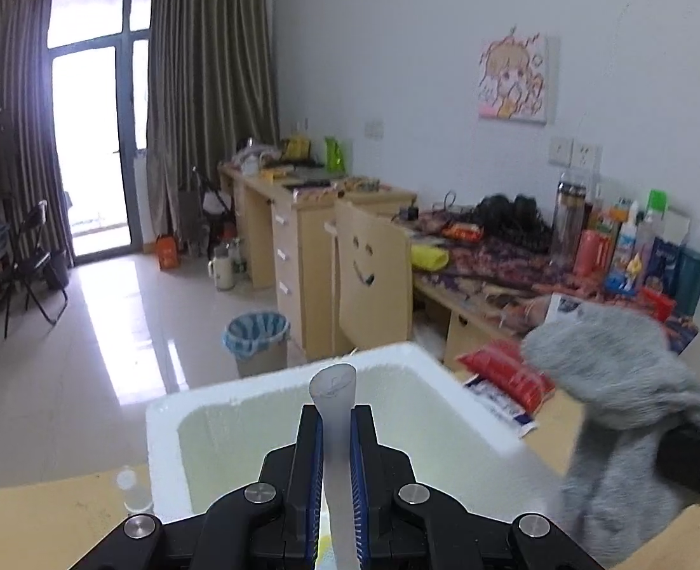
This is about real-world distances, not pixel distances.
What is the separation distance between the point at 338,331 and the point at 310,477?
121.7 cm

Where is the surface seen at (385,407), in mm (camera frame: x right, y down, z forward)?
(24, 79, 243)

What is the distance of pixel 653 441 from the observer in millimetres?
84

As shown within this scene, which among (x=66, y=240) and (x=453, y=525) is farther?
(x=66, y=240)

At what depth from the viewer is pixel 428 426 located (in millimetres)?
220

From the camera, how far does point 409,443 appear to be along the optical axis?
23.8 cm

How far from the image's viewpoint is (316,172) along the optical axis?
7.266 ft

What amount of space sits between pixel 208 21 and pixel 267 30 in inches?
21.21

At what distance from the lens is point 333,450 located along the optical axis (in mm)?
109

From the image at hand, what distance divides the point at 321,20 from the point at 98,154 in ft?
7.10

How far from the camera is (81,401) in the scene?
1.38m

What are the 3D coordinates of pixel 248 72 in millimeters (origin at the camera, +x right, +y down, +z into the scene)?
(-846, -1850, 2939)

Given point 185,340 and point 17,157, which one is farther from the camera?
point 17,157

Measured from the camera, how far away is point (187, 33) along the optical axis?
2.55 metres

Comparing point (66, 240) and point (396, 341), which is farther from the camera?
point (66, 240)

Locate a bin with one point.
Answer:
(257, 341)

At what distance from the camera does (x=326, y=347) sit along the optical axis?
1.72 meters

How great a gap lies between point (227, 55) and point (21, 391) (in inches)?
114.34
